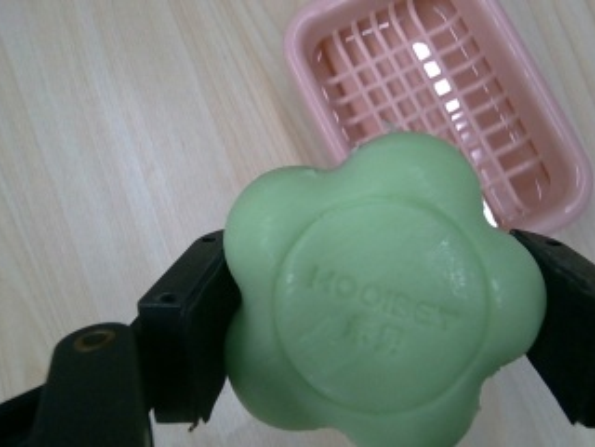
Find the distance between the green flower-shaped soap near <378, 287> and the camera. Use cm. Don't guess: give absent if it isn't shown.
6.6
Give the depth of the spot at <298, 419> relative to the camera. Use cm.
7.4
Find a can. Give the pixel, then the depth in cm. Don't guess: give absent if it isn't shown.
absent
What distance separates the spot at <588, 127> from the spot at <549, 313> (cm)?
14.0
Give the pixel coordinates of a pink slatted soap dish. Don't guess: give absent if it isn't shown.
<447, 103>
